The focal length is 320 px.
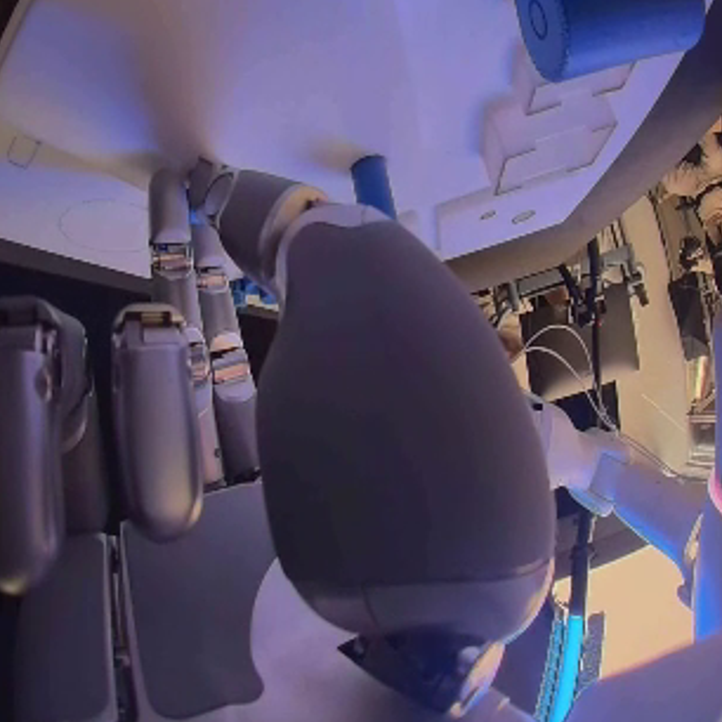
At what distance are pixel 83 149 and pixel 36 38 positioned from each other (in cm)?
4.8

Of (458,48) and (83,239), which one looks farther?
(83,239)

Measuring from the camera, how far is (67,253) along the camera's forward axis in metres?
0.14

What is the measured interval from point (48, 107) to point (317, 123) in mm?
104

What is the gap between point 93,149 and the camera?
8.0cm

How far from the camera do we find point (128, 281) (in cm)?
20.5

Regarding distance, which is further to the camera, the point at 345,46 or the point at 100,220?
the point at 100,220

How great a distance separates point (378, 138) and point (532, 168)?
8.9 cm

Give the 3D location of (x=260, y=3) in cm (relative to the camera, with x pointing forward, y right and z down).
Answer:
(6.0, -2.3, -7.7)

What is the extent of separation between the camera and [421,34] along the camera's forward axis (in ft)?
0.28

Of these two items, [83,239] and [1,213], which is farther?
[83,239]

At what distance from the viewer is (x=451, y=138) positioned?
14.6cm

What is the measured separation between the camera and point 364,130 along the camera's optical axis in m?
0.13

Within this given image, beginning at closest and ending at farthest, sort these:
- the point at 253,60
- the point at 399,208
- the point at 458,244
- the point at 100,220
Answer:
the point at 253,60, the point at 100,220, the point at 399,208, the point at 458,244

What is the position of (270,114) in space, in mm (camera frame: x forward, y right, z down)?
(101, -32, -74)

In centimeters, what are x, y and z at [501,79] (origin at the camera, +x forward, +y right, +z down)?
(11.1, 6.7, -9.2)

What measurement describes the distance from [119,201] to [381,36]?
13.7cm

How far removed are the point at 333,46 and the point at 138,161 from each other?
88mm

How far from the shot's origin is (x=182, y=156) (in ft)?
0.34

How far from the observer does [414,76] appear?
10.3 cm

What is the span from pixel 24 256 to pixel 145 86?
5.74 inches

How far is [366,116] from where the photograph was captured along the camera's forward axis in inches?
4.64

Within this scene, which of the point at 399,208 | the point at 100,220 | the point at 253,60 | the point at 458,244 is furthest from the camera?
the point at 458,244
